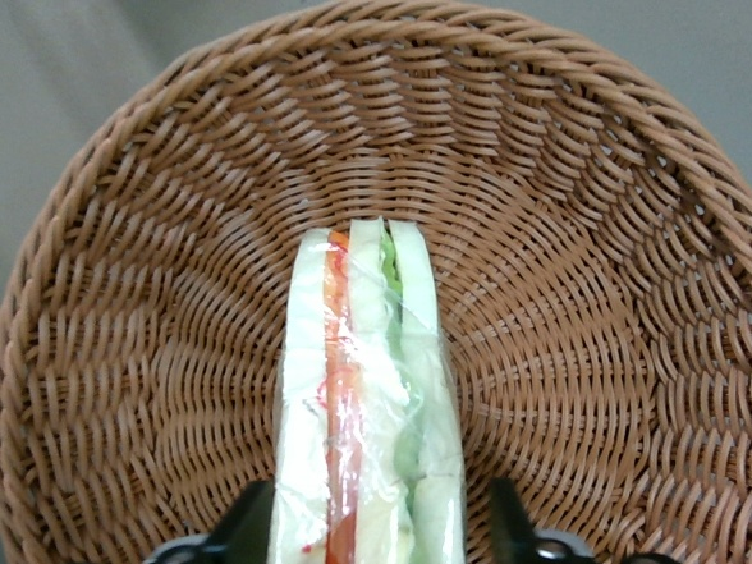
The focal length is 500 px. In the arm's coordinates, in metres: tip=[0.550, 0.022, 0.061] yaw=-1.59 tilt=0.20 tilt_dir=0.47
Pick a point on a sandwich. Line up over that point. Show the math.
Sandwich: at (365, 422)
Spot straight below the gripper: (376, 473)
Gap right in the image ≈ 0.004 m
Gap up in the image ≈ 0.024 m
Image right, in the arm's axes = (cos(yaw), sin(yaw)) = (cos(-1.59), sin(-1.59)) = (-0.019, -1.000)
Image up, in the arm's axes = (-sin(yaw), cos(yaw)) = (1.000, -0.019)
Move = gap right × image right + gap up × image up = 0.004 × (-0.019, -1.000) + 0.024 × (1.000, -0.019) = (0.024, -0.004) m
Target = tip + move = (0.550, 0.022) + (0.024, -0.004) = (0.574, 0.018) m
Distance to move = √(0.024² + (-0.004)²) = 0.024 m
Lined up before the move (within 0.02 m)? 0.024 ≥ 0.02, so no
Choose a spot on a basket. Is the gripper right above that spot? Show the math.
Basket: at (614, 320)
Spot straight below the gripper: (376, 473)
Gap right in the image ≈ 0.093 m
Gap up in the image ≈ 0.049 m
Image right, in the arm's axes = (cos(yaw), sin(yaw)) = (cos(-1.59), sin(-1.59)) = (-0.019, -1.000)
Image up, in the arm's axes = (-sin(yaw), cos(yaw)) = (1.000, -0.019)
Move = gap right × image right + gap up × image up = 0.093 × (-0.019, -1.000) + 0.049 × (1.000, -0.019) = (0.047, -0.094) m
Target = tip + move = (0.550, 0.022) + (0.047, -0.094) = (0.597, -0.072) m
Distance to move = √(0.047² + (-0.094)²) = 0.105 m
Lined up (within 0.02 m)? 0.105 ≥ 0.02, so no
